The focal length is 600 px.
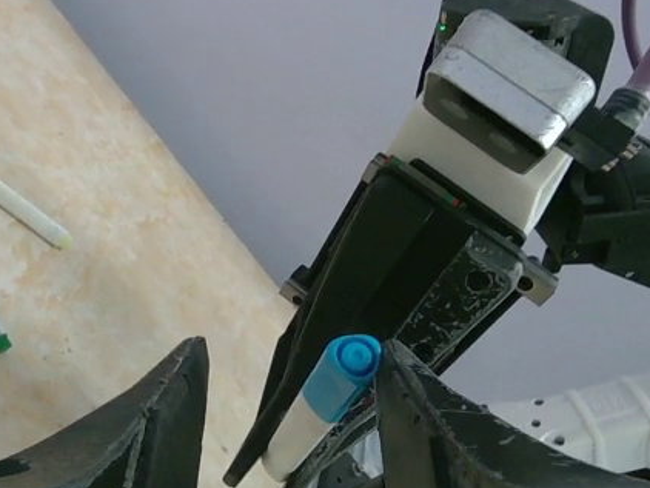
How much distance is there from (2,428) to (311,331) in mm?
186

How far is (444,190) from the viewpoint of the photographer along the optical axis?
8.48 inches

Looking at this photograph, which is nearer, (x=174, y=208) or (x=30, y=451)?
(x=30, y=451)

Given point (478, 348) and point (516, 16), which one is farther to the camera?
point (478, 348)

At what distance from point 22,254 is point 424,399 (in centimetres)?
34.9

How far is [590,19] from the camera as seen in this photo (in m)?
0.256

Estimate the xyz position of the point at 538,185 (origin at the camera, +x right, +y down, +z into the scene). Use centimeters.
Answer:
(7.1, -1.9, 20.5)

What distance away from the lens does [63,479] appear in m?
0.063

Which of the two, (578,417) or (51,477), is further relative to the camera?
(578,417)

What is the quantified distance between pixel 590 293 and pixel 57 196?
59.3cm

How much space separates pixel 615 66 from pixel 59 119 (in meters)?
0.535

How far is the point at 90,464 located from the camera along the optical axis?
0.070 m

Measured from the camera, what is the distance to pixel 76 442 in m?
0.080

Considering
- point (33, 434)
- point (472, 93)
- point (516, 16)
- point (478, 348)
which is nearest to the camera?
point (472, 93)

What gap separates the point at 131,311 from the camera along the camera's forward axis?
439mm

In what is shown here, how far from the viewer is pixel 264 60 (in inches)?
26.87

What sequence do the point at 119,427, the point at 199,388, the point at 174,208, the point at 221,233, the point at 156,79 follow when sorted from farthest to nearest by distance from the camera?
1. the point at 156,79
2. the point at 221,233
3. the point at 174,208
4. the point at 199,388
5. the point at 119,427

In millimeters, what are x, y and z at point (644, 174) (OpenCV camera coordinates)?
(147, -32, 288)

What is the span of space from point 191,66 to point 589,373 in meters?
0.605

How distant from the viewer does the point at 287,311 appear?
2.242 ft

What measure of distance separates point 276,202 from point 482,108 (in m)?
0.563

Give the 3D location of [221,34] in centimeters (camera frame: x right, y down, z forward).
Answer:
(-11.7, -23.4, 67.9)

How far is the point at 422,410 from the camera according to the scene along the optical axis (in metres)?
0.096
